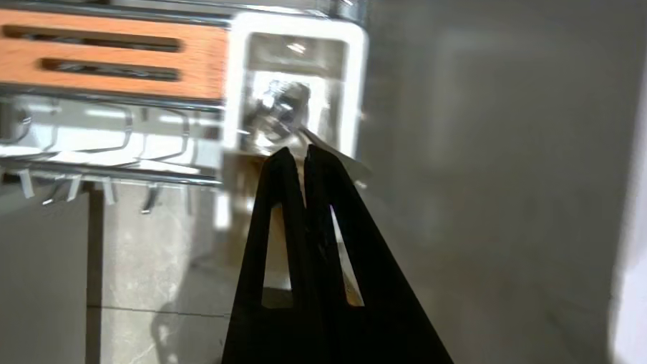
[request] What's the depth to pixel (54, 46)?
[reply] 30.2 centimeters or so.
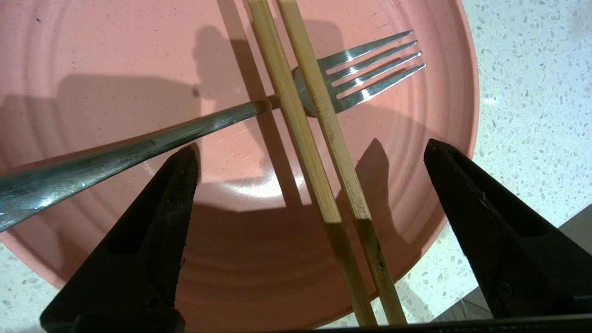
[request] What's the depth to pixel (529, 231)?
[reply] 7.7 centimeters or so.
